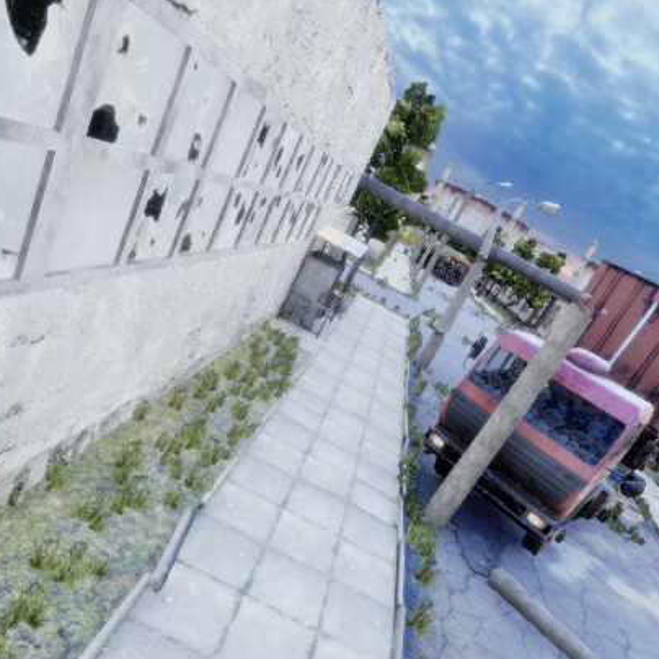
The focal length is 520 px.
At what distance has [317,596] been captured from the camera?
6.45 meters

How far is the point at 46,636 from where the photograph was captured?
4.51 meters

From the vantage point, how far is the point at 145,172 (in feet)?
18.1

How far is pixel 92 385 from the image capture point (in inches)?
252

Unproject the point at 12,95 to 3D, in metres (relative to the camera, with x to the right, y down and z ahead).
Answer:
(-8.26, -5.99, 14.68)

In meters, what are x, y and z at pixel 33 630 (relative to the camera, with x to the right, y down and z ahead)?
(-2.67, 2.73, 4.52)

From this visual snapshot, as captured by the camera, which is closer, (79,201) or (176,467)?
(176,467)

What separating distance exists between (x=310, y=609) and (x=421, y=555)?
2.76m

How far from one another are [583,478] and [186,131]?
42636mm

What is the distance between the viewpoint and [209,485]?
25.0ft

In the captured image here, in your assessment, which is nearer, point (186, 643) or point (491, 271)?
point (186, 643)

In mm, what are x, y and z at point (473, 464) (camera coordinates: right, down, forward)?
(2556, 2407, 8923)

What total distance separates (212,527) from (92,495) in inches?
64.5

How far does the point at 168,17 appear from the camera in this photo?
15.3 feet

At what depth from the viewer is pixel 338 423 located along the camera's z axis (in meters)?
11.8

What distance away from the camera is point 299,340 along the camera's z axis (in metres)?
15.1

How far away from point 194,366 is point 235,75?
5785 mm

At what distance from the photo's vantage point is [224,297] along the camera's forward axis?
33.5ft

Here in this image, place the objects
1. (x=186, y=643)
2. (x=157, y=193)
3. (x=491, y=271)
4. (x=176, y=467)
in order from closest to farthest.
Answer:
(x=186, y=643)
(x=176, y=467)
(x=157, y=193)
(x=491, y=271)

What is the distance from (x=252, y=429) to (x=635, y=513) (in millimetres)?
13587

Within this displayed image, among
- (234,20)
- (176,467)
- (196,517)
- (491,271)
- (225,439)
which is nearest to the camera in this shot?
(234,20)

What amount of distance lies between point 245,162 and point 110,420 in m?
4.22
